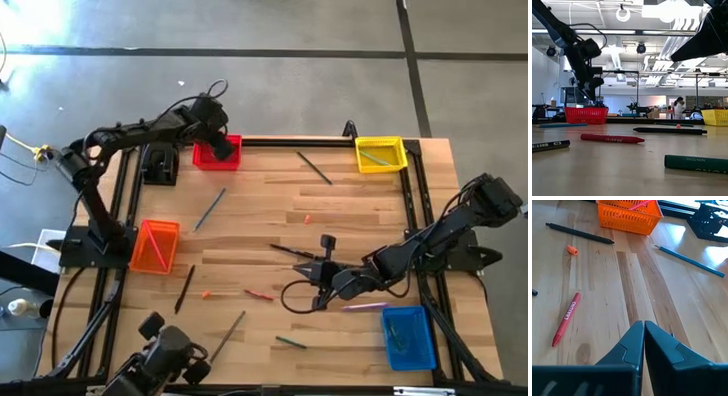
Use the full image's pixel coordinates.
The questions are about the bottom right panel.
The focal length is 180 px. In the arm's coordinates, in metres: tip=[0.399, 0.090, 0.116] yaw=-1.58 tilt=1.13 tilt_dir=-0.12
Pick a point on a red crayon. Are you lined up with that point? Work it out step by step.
Red crayon: pixel (566, 319)
Going straight down, the gripper lands at: (614, 389)
Gap right in the picture ≈ -0.068 m
Gap up in the picture ≈ 0.075 m
Picture right, in the arm's axes = (cos(yaw), sin(yaw)) = (cos(-1.58), sin(-1.58)) = (-0.009, -1.000)
Picture up, in the arm's axes = (-sin(yaw), cos(yaw)) = (1.000, -0.009)
Move = gap right * picture right + gap up * picture up = -0.068 * (-0.009, -1.000) + 0.075 * (1.000, -0.009) = (0.076, 0.067) m
Goal = tip + move = (0.399, 0.090) + (0.076, 0.067) = (0.475, 0.157) m
Distance to move = sqrt(0.076^2 + 0.067^2) = 0.101 m
Lined up (within 0.02 m)? 0.101 >= 0.02, so no
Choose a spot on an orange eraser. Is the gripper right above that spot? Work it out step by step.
Orange eraser: pixel (571, 250)
Going straight down, the gripper lands at: (614, 389)
Gap right in the picture ≈ -0.092 m
Gap up in the picture ≈ 0.222 m
Picture right, in the arm's axes = (cos(yaw), sin(yaw)) = (cos(-1.58), sin(-1.58)) = (-0.009, -1.000)
Picture up, in the arm's axes = (-sin(yaw), cos(yaw)) = (1.000, -0.009)
Move = gap right * picture right + gap up * picture up = -0.092 * (-0.009, -1.000) + 0.222 * (1.000, -0.009) = (0.223, 0.090) m
Goal = tip + move = (0.399, 0.090) + (0.223, 0.090) = (0.622, 0.180) m
Distance to move = sqrt(0.223^2 + 0.090^2) = 0.240 m
Lined up (within 0.02 m)? 0.240 >= 0.02, so no
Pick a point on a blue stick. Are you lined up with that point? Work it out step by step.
Blue stick: pixel (691, 261)
Going straight down, the gripper lands at: (614, 389)
Gap right in the picture ≈ 0.160 m
Gap up in the picture ≈ 0.275 m
Picture right, in the arm's axes = (cos(yaw), sin(yaw)) = (cos(-1.58), sin(-1.58)) = (-0.009, -1.000)
Picture up, in the arm's axes = (-sin(yaw), cos(yaw)) = (1.000, -0.009)
Move = gap right * picture right + gap up * picture up = 0.160 * (-0.009, -1.000) + 0.275 * (1.000, -0.009) = (0.274, -0.162) m
Goal = tip + move = (0.399, 0.090) + (0.274, -0.162) = (0.673, -0.072) m
Distance to move = sqrt(0.274^2 + (-0.162)^2) = 0.318 m
Lined up (within 0.02 m)? 0.318 >= 0.02, so no
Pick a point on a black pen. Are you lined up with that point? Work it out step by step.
Black pen: pixel (579, 232)
Going straight down, the gripper lands at: (614, 389)
Gap right in the picture ≈ -0.091 m
Gap up in the picture ≈ 0.288 m
Picture right, in the arm's axes = (cos(yaw), sin(yaw)) = (cos(-1.58), sin(-1.58)) = (-0.009, -1.000)
Picture up, in the arm's axes = (-sin(yaw), cos(yaw)) = (1.000, -0.009)
Move = gap right * picture right + gap up * picture up = -0.091 * (-0.009, -1.000) + 0.288 * (1.000, -0.009) = (0.289, 0.088) m
Goal = tip + move = (0.399, 0.090) + (0.289, 0.088) = (0.688, 0.178) m
Distance to move = sqrt(0.289^2 + 0.088^2) = 0.302 m
Lined up (within 0.02 m)? 0.302 >= 0.02, so no
